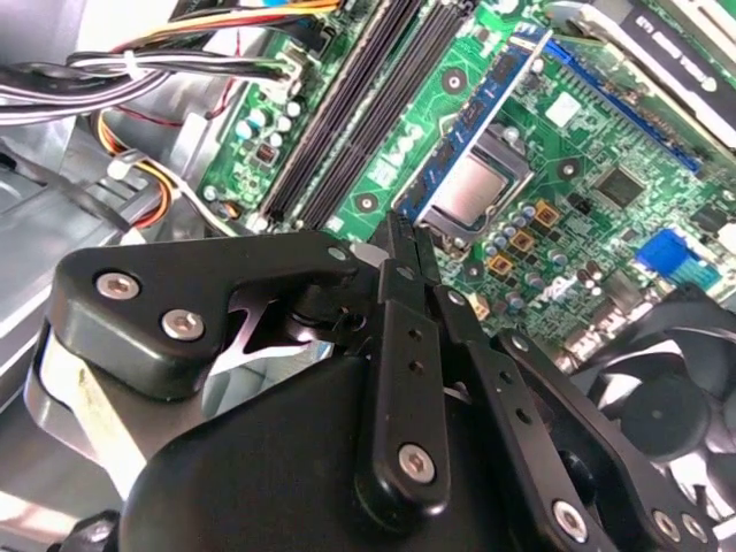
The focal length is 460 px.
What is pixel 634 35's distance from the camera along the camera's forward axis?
0.140m

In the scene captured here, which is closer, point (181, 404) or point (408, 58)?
point (181, 404)

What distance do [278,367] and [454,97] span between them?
19.9 cm

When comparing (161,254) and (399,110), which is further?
(399,110)

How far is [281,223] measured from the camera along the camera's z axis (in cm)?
24.8

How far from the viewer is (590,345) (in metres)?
0.283

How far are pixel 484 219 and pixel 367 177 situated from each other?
6.6cm

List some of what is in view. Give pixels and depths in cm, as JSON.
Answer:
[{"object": "CPU", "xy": [474, 191], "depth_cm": 23.5}, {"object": "ram", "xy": [481, 114], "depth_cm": 17.4}]

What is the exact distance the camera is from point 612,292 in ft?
0.849

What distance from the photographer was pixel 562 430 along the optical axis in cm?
10.4

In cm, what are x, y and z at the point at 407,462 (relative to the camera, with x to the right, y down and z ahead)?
(0.6, 2.7, 6.5)

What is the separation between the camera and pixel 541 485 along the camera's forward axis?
0.071m

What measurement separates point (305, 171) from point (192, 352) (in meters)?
0.176

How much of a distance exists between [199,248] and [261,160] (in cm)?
14.9

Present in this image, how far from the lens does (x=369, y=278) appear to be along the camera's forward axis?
0.417 feet

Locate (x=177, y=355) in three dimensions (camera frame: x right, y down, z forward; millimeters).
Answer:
(-29, 13, 70)

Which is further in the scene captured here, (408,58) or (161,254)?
(408,58)

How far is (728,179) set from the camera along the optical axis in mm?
190
